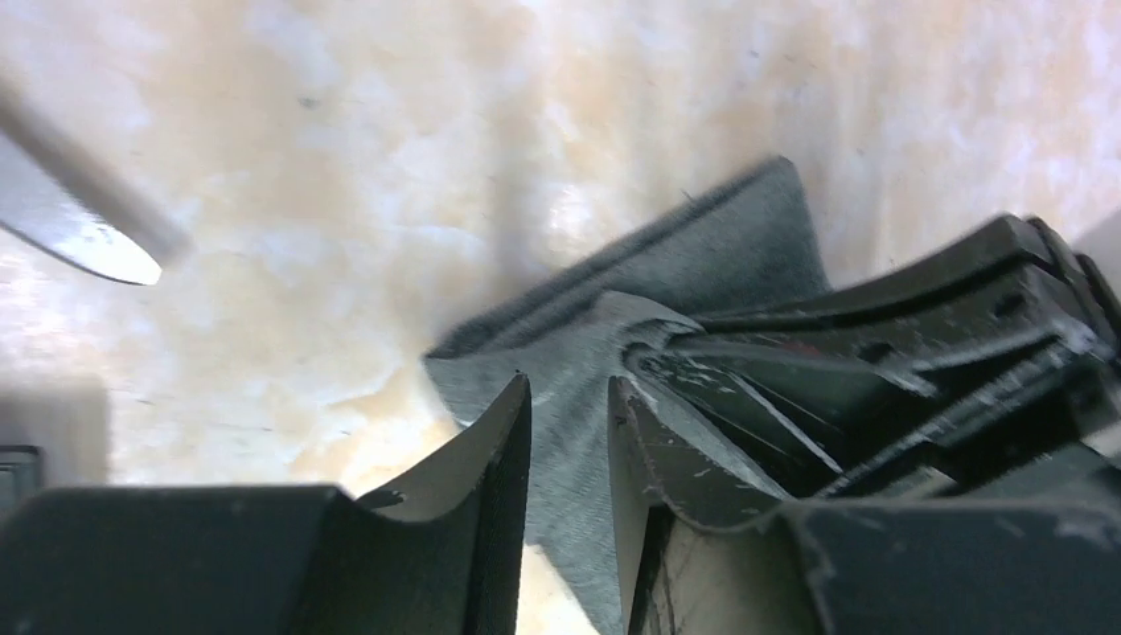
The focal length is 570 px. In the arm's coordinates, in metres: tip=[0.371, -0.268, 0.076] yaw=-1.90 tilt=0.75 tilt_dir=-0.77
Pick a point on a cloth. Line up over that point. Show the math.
Cloth: pixel (726, 257)
Where the gripper would land: (519, 350)
Error right in the image ≈ 0.080 m
Error up in the image ≈ 0.028 m
Image right, in the arm's axes = (cos(yaw), sin(yaw)) = (cos(-1.90), sin(-1.90)) = (-0.323, -0.946)
Image up, in the arm's axes = (-sin(yaw), cos(yaw)) = (0.946, -0.323)
Move = error right * image right + error up * image up = 0.080 * (-0.323, -0.946) + 0.028 * (0.946, -0.323) = (0.001, -0.085) m
New position = tip + move = (0.371, -0.268) + (0.001, -0.085) = (0.372, -0.353) m
Distance to move = sqrt(0.001^2 + (-0.085)^2) = 0.085 m
Lined up to begin with (within 0.02 m)? 0.085 >= 0.02, so no
